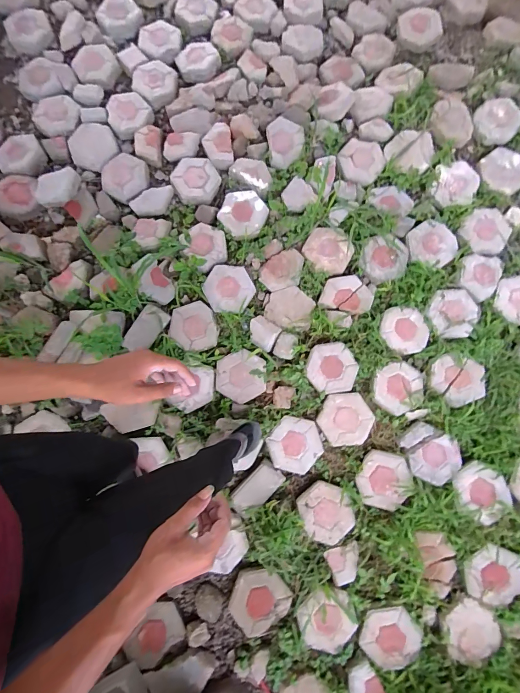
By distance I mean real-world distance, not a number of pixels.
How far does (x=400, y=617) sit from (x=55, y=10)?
118.70 inches

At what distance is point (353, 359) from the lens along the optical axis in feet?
4.440

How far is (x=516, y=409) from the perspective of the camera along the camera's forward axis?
129.1 centimetres

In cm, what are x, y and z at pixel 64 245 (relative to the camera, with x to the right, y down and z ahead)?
(-83.3, -43.0, 144.8)

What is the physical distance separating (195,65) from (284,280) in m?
1.149

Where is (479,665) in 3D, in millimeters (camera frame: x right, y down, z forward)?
(724, 1051, 1117)

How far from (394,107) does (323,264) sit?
0.844m

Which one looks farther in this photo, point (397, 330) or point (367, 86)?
point (367, 86)

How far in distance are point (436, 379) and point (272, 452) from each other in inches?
27.93

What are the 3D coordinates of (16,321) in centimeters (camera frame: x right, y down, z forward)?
(-98.2, -10.1, 136.6)

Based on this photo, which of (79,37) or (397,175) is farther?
(79,37)

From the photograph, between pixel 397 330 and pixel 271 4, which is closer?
pixel 397 330

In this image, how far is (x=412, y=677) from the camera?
1122 mm

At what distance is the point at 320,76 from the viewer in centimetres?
163.8

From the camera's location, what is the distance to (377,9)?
1790mm

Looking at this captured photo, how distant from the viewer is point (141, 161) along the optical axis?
1.513m

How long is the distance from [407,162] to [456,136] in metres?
0.265

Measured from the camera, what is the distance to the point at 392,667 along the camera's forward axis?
3.742 feet

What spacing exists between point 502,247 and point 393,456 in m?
0.998

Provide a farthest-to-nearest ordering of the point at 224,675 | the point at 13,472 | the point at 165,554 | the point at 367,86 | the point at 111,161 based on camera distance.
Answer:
the point at 367,86 > the point at 111,161 > the point at 224,675 > the point at 13,472 > the point at 165,554

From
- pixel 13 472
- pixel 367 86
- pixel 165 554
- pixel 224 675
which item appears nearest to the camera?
pixel 165 554

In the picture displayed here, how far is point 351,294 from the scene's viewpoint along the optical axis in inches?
55.74

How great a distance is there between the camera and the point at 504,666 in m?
1.111
